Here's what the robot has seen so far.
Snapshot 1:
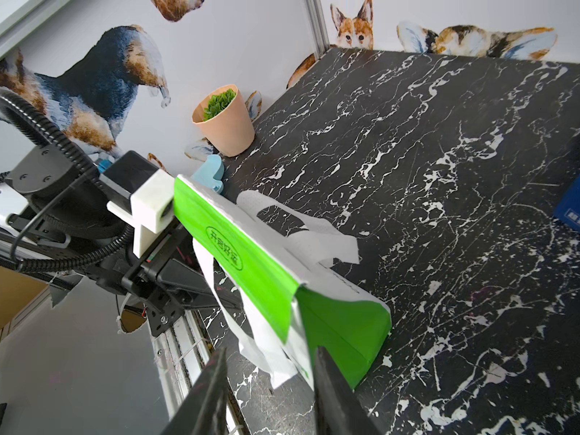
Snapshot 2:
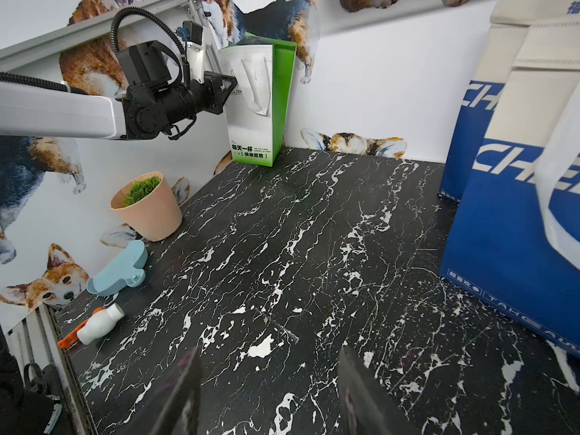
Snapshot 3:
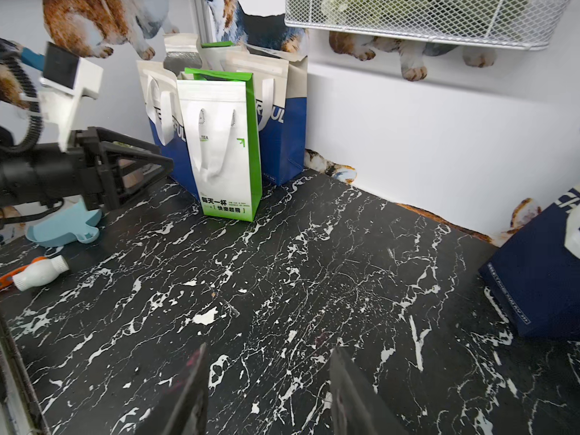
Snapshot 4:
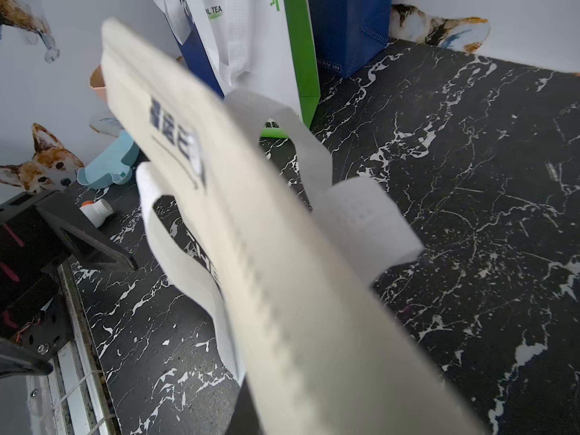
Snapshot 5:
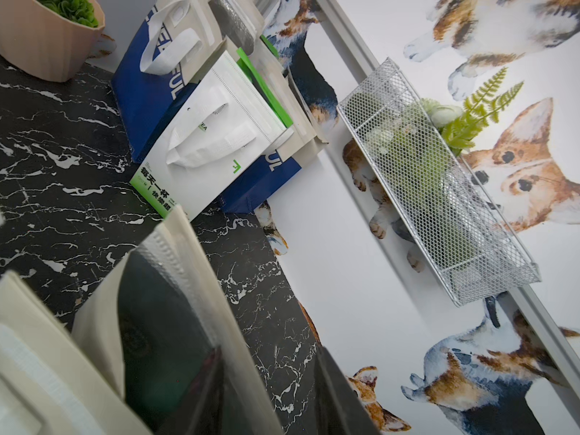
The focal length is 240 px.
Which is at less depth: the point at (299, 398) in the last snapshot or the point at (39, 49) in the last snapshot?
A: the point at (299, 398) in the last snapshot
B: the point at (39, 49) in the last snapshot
B: the point at (39, 49) in the last snapshot
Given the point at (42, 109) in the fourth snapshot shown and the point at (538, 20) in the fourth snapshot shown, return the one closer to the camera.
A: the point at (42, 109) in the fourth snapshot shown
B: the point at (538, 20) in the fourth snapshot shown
B: the point at (538, 20) in the fourth snapshot shown
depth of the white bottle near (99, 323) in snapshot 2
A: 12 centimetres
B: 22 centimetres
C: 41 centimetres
C: 41 centimetres
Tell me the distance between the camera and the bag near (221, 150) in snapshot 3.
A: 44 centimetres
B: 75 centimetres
A: 44 centimetres
